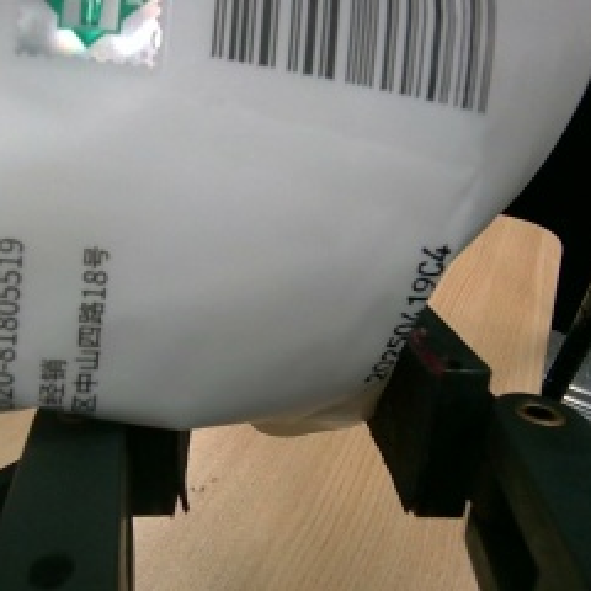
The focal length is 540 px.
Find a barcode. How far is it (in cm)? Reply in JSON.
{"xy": [410, 48], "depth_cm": 5.9}
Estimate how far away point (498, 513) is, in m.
0.071
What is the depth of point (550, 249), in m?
0.317
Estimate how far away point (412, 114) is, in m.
0.061
